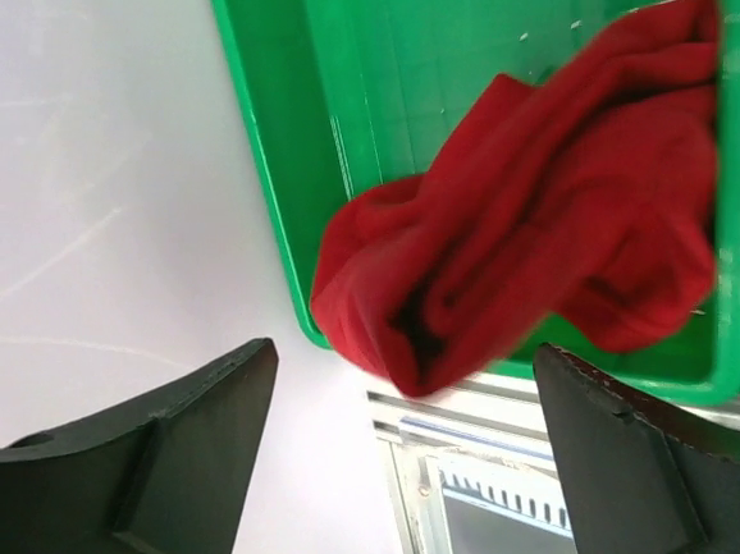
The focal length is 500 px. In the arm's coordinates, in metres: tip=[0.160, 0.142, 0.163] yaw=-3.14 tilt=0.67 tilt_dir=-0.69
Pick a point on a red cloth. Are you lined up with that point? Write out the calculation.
Red cloth: at (565, 200)
Going straight down, the gripper lands at: (434, 327)
Error right in the picture ≈ 0.023 m
Error up in the picture ≈ 0.035 m
Picture right, in the arm's axes = (cos(yaw), sin(yaw)) = (cos(-3.14), sin(-3.14)) = (-1.000, -0.002)
Picture up, in the arm's axes = (-sin(yaw), cos(yaw)) = (0.002, -1.000)
Move = error right · picture right + error up · picture up = 0.023 · (-1.000, -0.002) + 0.035 · (0.002, -1.000) = (-0.023, -0.035) m
Goal = tip + move = (0.160, 0.142) + (-0.023, -0.035) = (0.137, 0.107) m
Distance to move = √((-0.023)² + (-0.035)²) = 0.042 m
Lined up (within 0.02 m)? 0.042 ≥ 0.02, so no
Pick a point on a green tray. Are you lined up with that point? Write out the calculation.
Green tray: at (360, 72)
Going straight down, the gripper lands at: (434, 327)
Error right in the picture ≈ -0.129 m
Error up in the picture ≈ 0.067 m
Picture right, in the arm's axes = (cos(yaw), sin(yaw)) = (cos(-3.14), sin(-3.14)) = (-1.000, -0.002)
Picture up, in the arm's axes = (-sin(yaw), cos(yaw)) = (0.002, -1.000)
Move = error right · picture right + error up · picture up = -0.129 · (-1.000, -0.002) + 0.067 · (0.002, -1.000) = (0.129, -0.067) m
Goal = tip + move = (0.160, 0.142) + (0.129, -0.067) = (0.289, 0.075) m
Distance to move = √(0.129² + (-0.067)²) = 0.145 m
Lined up (within 0.02 m)? 0.145 ≥ 0.02, so no
